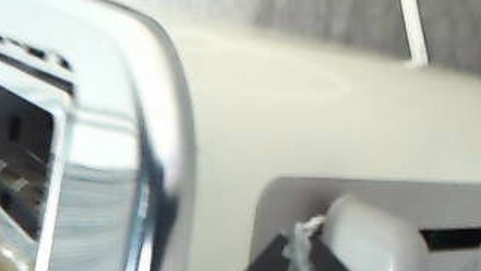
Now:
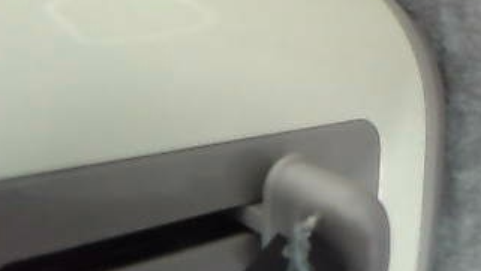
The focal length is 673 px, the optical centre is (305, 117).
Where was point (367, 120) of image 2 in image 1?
out of view
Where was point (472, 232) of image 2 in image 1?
out of view
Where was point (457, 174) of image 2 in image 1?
out of view
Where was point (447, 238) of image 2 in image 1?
out of view
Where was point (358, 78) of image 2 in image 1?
out of view
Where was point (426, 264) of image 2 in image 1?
out of view
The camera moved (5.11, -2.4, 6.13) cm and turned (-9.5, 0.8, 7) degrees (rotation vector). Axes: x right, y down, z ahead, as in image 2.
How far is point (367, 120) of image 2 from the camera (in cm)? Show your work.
Same point in image 1: out of view, so can't triangulate
Depth by eye ≈ 16.8 cm
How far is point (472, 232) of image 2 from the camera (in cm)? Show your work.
Same point in image 1: out of view, so can't triangulate
Depth by eye ≈ 20.9 cm
